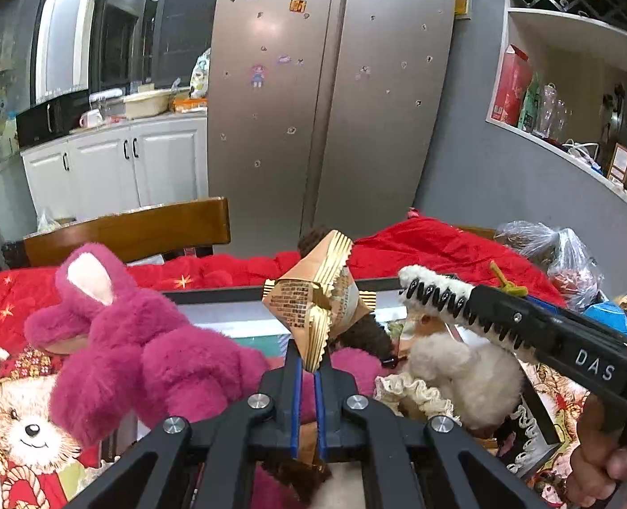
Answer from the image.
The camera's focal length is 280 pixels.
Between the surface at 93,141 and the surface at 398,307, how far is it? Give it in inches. Approximately 64.5 in.
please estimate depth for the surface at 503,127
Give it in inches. Close to 27.8 in.
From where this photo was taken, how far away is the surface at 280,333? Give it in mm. The surface at 280,333 sits about 218 mm away.
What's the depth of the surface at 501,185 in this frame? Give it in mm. 767 mm, roughly.
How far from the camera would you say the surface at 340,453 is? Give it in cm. Close to 6.2 cm.
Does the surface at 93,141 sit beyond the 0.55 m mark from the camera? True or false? True.
